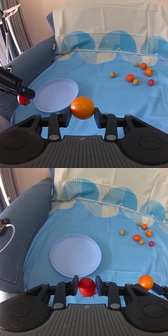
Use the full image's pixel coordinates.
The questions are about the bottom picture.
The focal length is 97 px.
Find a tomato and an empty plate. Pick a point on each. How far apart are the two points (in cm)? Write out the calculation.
Tomato: at (87, 288), depth ≈ 12.9 cm
Empty plate: at (59, 257), depth ≈ 35.7 cm
Gap in the image plane ≈ 11.4 cm
Depth gap = 35.7 − 12.9 = 22.8 cm
Total distance = √(gap in the image plane² + depth gap²) = √(11.4² + 22.8²) = 25.5 cm
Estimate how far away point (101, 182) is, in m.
0.479
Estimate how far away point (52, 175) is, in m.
0.457
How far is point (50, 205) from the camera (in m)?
0.534
